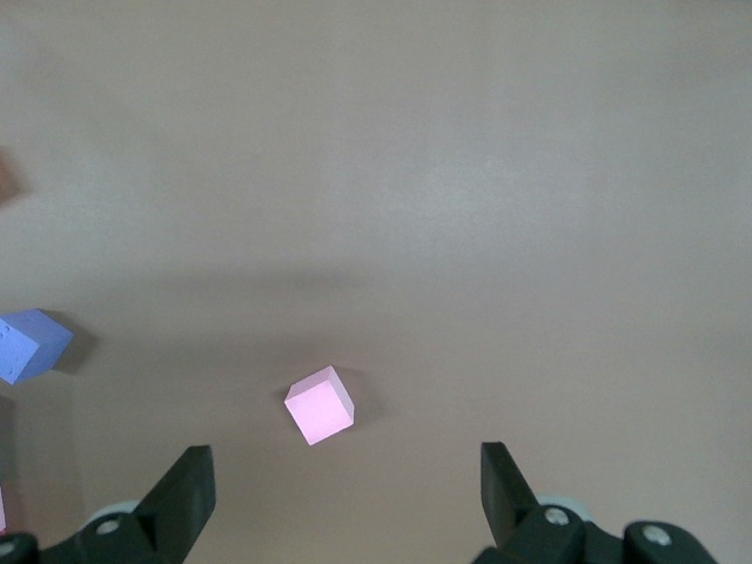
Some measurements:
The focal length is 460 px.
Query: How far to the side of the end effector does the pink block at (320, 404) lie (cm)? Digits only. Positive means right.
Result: -5.4
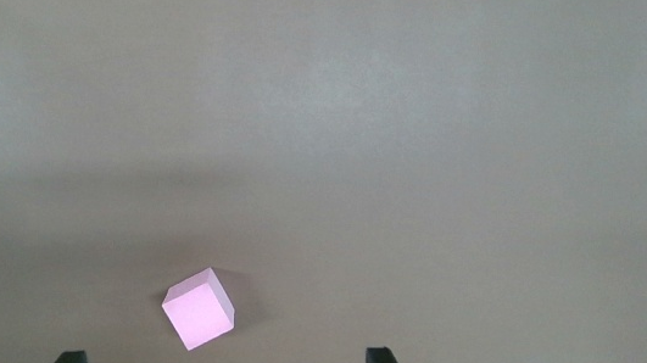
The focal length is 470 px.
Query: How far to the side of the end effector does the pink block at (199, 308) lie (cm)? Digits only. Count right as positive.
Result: -5.4
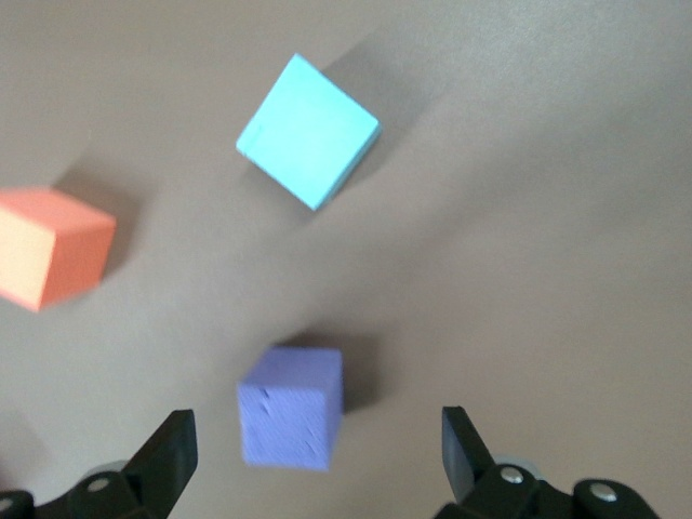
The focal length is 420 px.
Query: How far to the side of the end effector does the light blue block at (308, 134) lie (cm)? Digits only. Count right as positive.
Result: -1.1
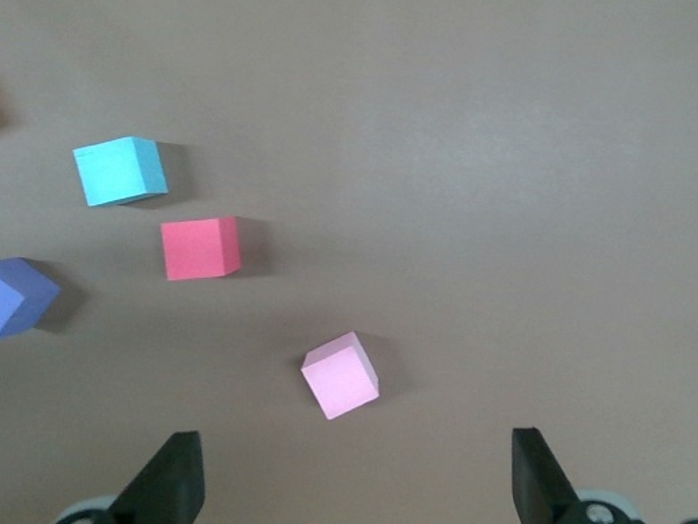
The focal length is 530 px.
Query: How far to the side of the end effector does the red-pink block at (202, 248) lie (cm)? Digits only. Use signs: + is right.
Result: -18.0
